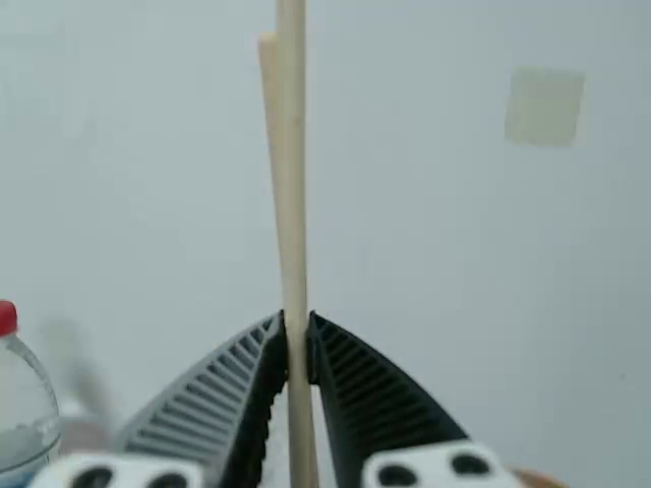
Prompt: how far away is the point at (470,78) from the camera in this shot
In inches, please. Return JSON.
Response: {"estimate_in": 12.6}

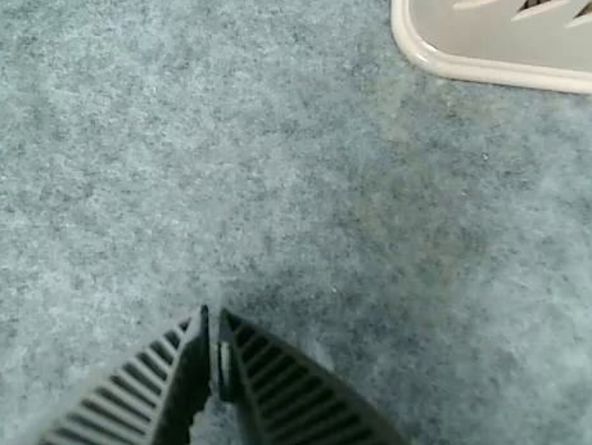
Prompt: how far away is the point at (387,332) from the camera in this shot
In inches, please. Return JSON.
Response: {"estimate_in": 6.3}

